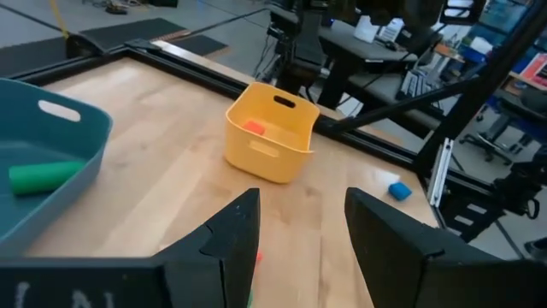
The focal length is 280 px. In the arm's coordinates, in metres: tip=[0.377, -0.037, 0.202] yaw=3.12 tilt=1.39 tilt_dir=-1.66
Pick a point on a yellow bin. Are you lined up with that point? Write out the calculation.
Yellow bin: pixel (270, 152)
Spot straight below the gripper: below the picture
Offset right in the picture ≈ 0.026 m
Offset up in the picture ≈ 0.260 m
Picture right, in the arm's axes = (cos(yaw), sin(yaw)) = (cos(3.12), sin(3.12)) = (-1.000, 0.022)
Picture up, in the arm's axes = (-sin(yaw), cos(yaw)) = (-0.022, -1.000)
Move = offset right × picture right + offset up × picture up = 0.026 × (-1.000, 0.022) + 0.260 × (-0.022, -1.000) = (-0.032, -0.259) m
Goal = tip + move = (0.377, -0.037) + (-0.032, -0.259) = (0.345, -0.296) m
Length of the move = √((-0.032)² + (-0.259)²) = 0.261 m
Lined up (within 0.02 m)? 0.261 ≥ 0.02, so no
